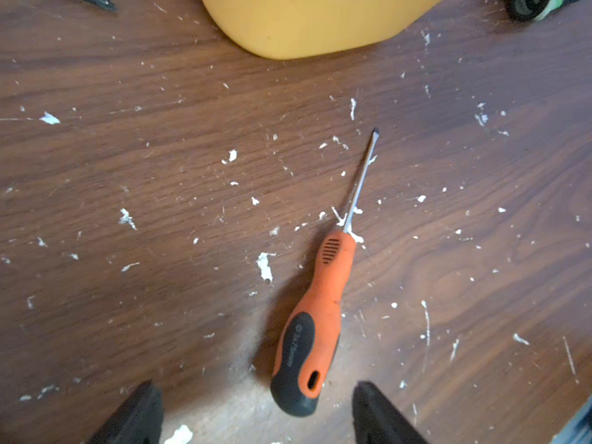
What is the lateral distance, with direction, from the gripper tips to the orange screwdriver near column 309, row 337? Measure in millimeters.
25 mm to the right, more or less.
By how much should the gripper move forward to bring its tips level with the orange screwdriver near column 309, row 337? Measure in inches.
1.3 in more.
